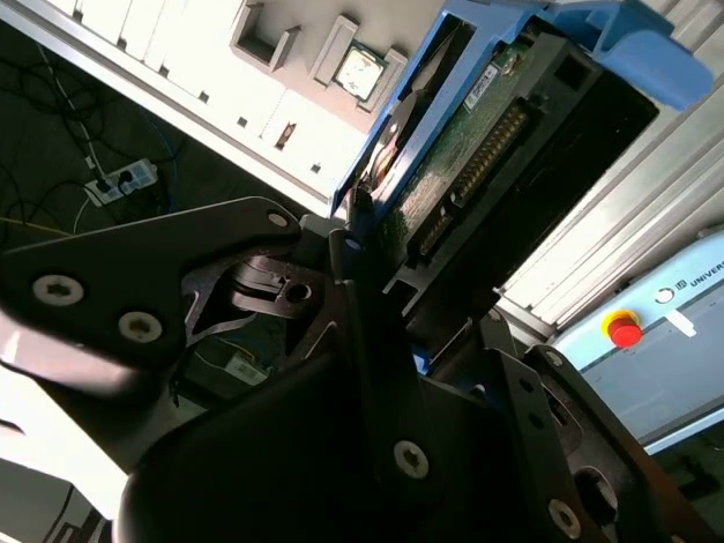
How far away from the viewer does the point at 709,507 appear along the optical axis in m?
1.918

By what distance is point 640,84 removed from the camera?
87 mm

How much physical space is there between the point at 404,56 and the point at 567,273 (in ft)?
0.919

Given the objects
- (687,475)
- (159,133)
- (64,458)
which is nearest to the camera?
(64,458)

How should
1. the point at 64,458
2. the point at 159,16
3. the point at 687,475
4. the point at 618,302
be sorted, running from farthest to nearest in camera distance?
the point at 687,475, the point at 618,302, the point at 159,16, the point at 64,458

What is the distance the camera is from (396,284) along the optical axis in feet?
0.392

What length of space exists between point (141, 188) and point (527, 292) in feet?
4.044

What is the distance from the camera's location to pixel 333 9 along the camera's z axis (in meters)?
0.361

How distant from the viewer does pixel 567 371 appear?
0.398 feet

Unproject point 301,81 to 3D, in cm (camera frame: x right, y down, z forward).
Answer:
(-5.2, -16.4, 39.1)

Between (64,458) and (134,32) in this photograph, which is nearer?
(64,458)

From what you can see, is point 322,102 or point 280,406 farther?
point 322,102

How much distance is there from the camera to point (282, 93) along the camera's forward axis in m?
0.407

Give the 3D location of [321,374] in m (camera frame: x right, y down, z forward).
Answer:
(-0.007, 0.018, 0.081)

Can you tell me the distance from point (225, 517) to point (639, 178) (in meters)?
0.478

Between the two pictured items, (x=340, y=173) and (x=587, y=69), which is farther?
(x=340, y=173)

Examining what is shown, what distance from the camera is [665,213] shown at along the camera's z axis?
441 millimetres

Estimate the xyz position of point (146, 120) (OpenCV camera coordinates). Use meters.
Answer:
(-0.605, -0.423, 1.265)

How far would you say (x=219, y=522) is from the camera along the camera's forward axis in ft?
0.176

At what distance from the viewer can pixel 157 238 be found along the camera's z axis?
8.6 centimetres

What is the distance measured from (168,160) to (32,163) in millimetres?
422

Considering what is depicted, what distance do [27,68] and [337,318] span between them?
1.536m

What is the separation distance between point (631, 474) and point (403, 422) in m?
0.057
